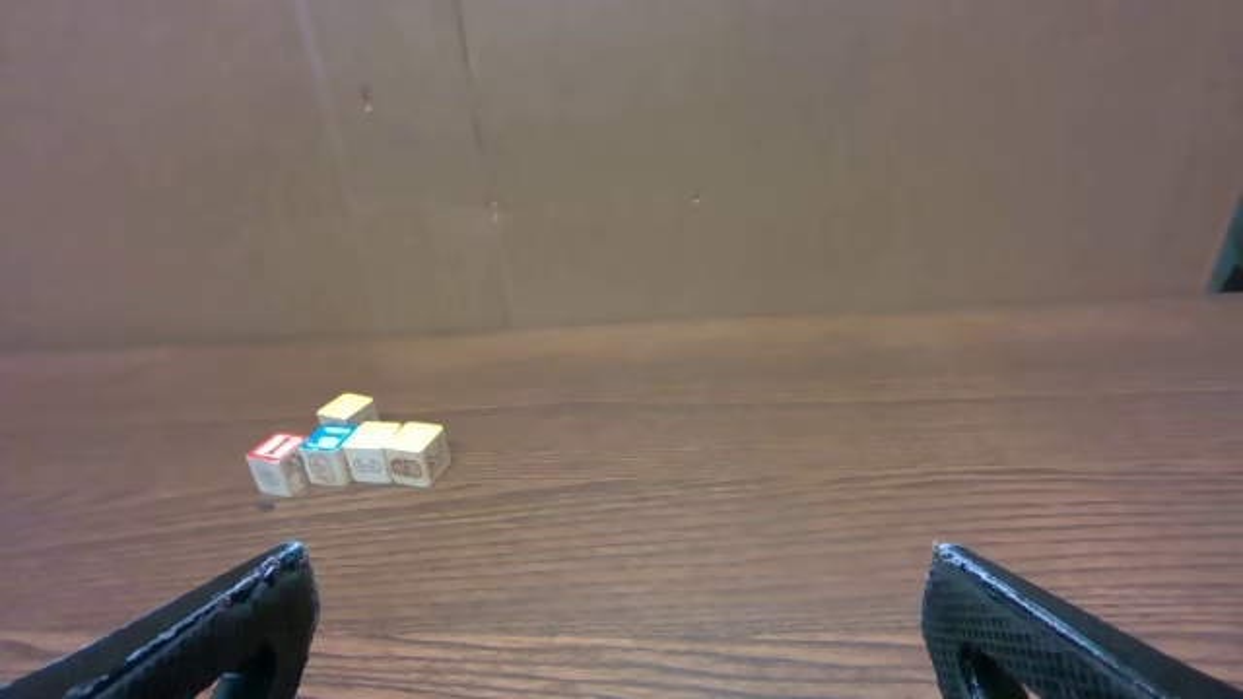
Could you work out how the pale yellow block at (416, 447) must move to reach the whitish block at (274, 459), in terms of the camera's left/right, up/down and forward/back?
9.4 cm left / 0.8 cm down / 0.1 cm forward
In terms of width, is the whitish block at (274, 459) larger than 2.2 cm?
Yes
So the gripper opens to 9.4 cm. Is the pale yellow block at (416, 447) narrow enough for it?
Yes
